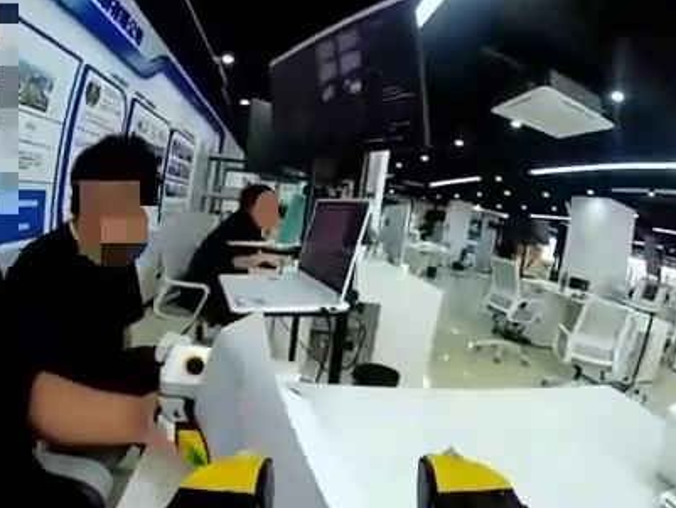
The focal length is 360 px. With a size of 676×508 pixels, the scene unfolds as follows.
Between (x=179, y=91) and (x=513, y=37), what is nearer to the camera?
(x=513, y=37)

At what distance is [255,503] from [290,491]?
0.328ft

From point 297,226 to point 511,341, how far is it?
3336 millimetres

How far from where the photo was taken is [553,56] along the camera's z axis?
2223 millimetres

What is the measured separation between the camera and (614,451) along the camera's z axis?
0.47 meters

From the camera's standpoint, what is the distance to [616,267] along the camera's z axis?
4.50m

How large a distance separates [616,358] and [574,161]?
3.22 m

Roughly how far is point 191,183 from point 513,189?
4814 millimetres

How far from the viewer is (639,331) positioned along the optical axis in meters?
2.47

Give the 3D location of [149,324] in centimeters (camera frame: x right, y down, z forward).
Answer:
(-160.4, 55.8, 266.2)

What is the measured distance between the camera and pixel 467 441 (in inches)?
20.86

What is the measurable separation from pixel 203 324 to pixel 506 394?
193.4 centimetres

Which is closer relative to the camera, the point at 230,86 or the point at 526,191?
the point at 230,86

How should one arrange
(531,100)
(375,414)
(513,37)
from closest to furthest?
(375,414) < (513,37) < (531,100)

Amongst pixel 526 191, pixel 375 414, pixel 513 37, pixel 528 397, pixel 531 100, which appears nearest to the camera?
pixel 375 414

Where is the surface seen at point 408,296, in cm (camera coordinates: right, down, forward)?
(44.1, 25.9, 217.1)

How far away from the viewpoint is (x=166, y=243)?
87.73 inches

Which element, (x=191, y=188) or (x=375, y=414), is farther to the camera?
(x=191, y=188)

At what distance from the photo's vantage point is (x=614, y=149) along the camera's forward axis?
3359 mm

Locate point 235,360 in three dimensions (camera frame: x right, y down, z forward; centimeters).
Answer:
(-9.1, 9.2, 29.2)

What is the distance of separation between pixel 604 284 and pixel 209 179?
21.333 feet

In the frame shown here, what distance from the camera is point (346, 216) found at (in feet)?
2.85

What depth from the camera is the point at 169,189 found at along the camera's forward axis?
11.519ft
